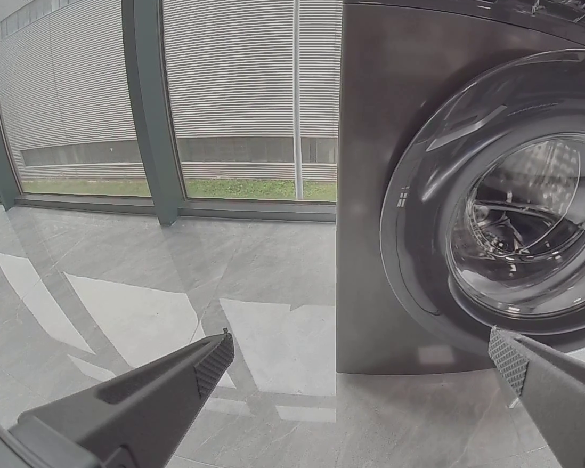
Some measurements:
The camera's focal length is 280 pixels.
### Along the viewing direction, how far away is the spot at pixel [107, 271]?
100.2 centimetres

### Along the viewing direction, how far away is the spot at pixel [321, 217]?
119.0 centimetres

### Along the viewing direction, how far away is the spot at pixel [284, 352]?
70.5 centimetres

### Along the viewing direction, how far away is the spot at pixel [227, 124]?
109.7 centimetres

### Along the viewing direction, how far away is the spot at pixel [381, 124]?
29.0 centimetres

